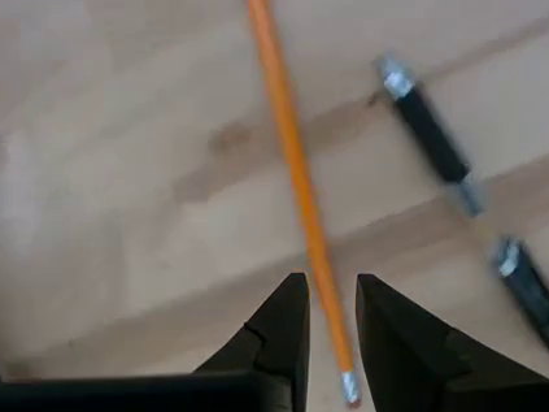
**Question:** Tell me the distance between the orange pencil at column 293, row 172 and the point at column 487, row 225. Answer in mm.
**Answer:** 81

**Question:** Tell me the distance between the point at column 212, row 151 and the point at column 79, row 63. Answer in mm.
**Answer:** 59

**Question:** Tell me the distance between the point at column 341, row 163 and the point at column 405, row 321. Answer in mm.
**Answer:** 96

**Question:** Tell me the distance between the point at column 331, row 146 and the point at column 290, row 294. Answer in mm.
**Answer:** 85

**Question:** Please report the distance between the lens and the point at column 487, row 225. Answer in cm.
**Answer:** 17

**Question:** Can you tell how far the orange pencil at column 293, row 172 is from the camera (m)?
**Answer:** 0.16

